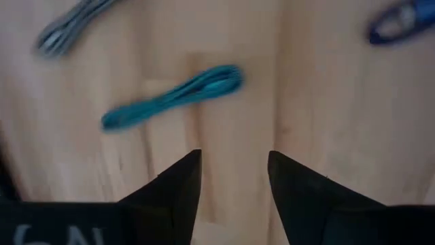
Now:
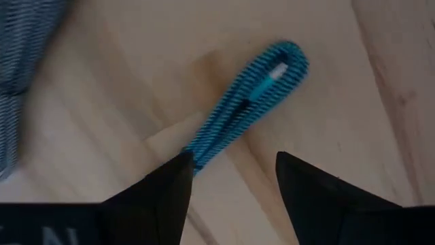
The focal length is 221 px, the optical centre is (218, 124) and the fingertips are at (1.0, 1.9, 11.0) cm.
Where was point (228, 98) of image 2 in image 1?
[194, 82]
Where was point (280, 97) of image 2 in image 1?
[219, 94]
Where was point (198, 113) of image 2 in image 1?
[175, 80]
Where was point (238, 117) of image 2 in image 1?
[195, 94]
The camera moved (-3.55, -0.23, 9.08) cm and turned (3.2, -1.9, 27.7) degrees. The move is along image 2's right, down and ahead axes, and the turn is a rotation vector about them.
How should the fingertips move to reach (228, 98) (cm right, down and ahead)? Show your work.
Match in image 1: (194, 82)
Lens distortion: small
Without the rotation = (194, 82) rotated by (-3.2, 1.9, -27.7) degrees = (188, 108)
Disparity in x = 188 - 228 = -40 px
Pixels from centre = 188 - 218 = -30 px
Depth = (focal length * move right - pixels from centre * move ahead) / disparity = (221 * (-3.55) - (-30) * 9.08) / (-40) = (-784.55 - (-272.4)) / (-40) = -512.15 / (-40) = 12.8 cm
Right of the camera = (x - centre x) * depth / focal length = (228 - 218) * 12.8 / 221 = 0.6 cm
Down from the camera = (y - centre y) * depth / focal length = (98 - 124) * 12.8 / 221 = -1.5 cm
Offset = (right, down, depth) - fingertips = (0.6, -1.5, 12.8) - (1.0, 1.9, 11.0) = (-0.4, -3.4, 1.8) cm
Between the fingers? no
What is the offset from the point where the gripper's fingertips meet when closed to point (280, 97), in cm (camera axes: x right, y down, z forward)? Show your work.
Match in image 1: (219, 94)
Lens distortion: small
Without the rotation = (219, 94) rotated by (-3.2, 1.9, -27.7) degrees = (215, 107)
Disparity in x = 215 - 280 = -65 px
Pixels from centre = 215 - 218 = -3 px
Depth = (focal length * move right - pixels from centre * move ahead) / disparity = (221 * (-3.55) - (-3) * 9.08) / (-65) = (-784.55 - (-27.24)) / (-65) = -757.31 / (-65) = 11.7 cm
Right of the camera = (x - centre x) * depth / focal length = (280 - 218) * 11.7 / 221 = 3.3 cm
Down from the camera = (y - centre y) * depth / focal length = (97 - 124) * 11.7 / 221 = -1.4 cm
Offset = (right, down, depth) - fingertips = (3.3, -1.4, 11.7) - (1.0, 1.9, 11.0) = (2.3, -3.3, 0.7) cm
Between the fingers? no
